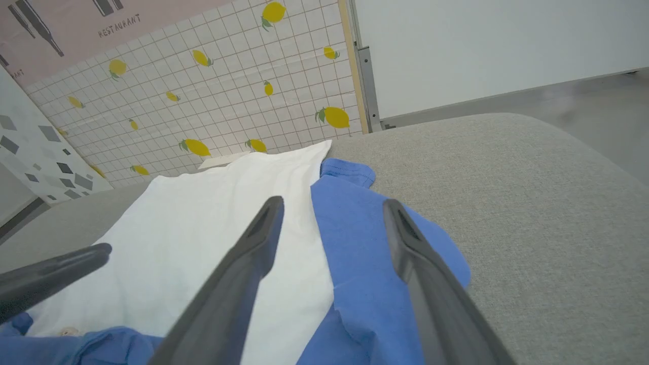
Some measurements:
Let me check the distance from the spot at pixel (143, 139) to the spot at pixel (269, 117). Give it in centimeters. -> Around 57.0 centimetres
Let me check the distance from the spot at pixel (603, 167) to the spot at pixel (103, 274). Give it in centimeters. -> Around 57.7 centimetres
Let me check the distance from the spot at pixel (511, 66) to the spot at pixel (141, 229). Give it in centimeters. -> Around 121.2 centimetres
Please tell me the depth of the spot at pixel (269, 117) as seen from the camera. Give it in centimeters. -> Around 92.9 centimetres
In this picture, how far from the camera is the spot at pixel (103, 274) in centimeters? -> Around 29.4 centimetres
